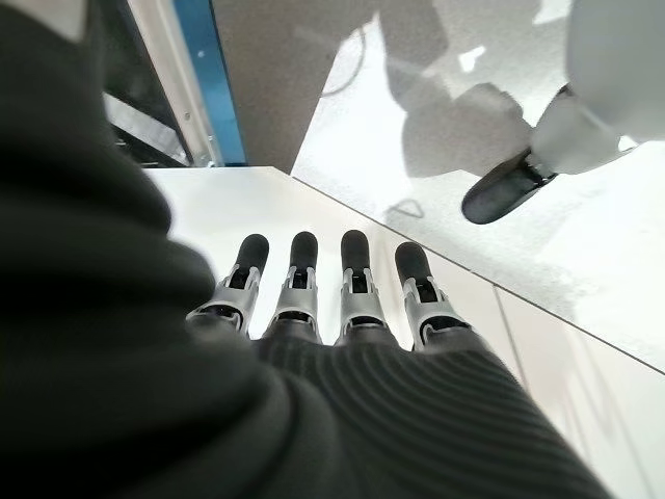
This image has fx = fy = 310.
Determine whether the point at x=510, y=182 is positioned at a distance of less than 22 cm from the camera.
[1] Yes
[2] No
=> [2] No
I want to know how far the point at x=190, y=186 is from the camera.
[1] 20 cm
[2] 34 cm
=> [2] 34 cm
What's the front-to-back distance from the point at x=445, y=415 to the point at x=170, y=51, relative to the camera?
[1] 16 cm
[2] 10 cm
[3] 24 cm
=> [3] 24 cm
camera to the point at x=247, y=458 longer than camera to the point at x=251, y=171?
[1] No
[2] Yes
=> [1] No
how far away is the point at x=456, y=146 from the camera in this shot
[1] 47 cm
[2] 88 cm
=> [1] 47 cm
